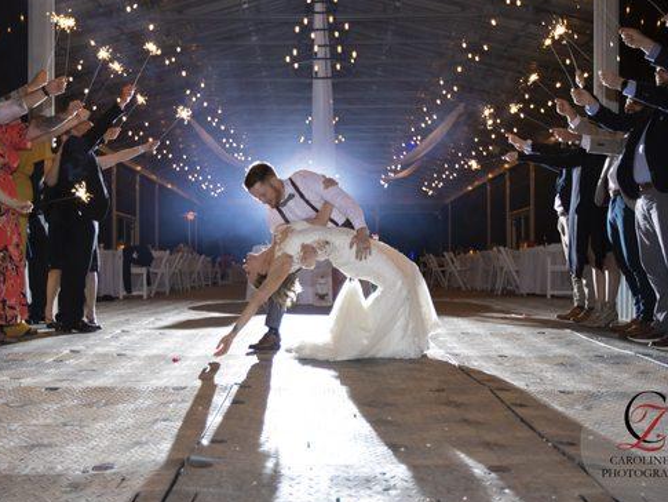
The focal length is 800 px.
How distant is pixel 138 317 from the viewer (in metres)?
7.36

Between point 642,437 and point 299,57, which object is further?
point 299,57

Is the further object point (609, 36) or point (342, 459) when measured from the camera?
point (609, 36)

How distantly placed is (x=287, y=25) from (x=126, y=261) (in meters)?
6.59

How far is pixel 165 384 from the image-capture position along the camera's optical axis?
312cm

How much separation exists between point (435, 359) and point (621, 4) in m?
4.94

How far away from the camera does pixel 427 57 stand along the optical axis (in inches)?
670

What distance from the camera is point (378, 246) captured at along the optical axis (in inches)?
165

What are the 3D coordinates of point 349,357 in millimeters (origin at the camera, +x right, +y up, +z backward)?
(74, -522, -3941)

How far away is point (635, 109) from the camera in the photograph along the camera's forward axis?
5.38 m

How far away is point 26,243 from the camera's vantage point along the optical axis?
5.66 meters

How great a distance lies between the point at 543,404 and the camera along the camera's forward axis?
2.68m

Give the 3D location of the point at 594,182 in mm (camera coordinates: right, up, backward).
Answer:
(2063, 541, -6431)

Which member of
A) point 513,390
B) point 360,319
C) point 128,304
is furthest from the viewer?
point 128,304

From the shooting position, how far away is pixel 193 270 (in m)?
18.5

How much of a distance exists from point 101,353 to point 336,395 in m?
1.83

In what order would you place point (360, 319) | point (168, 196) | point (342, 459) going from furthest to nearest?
point (168, 196) > point (360, 319) > point (342, 459)

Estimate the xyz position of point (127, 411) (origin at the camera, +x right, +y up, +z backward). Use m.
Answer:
(-0.65, -0.51, -2.52)

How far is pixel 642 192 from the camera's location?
486 cm

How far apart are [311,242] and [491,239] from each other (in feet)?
70.3

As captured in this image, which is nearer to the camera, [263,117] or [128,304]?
[128,304]

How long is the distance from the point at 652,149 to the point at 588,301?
2579 millimetres

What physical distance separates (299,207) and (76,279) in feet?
6.56
